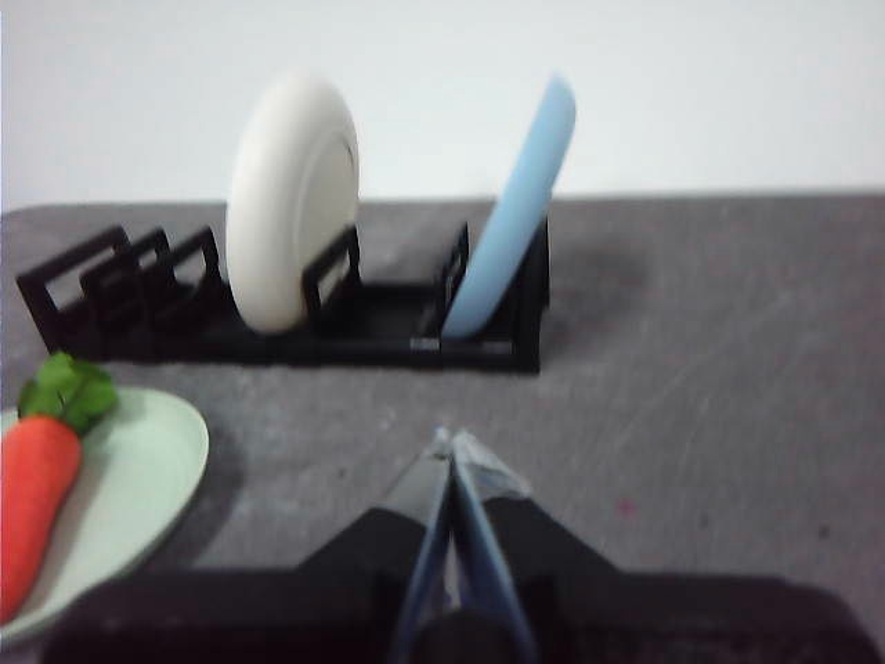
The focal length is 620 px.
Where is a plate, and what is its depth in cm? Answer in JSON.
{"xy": [293, 194], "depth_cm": 40.4}
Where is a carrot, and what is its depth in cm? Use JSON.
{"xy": [69, 393], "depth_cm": 38.2}
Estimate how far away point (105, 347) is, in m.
0.499
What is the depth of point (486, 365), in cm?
44.0
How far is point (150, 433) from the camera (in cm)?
39.6
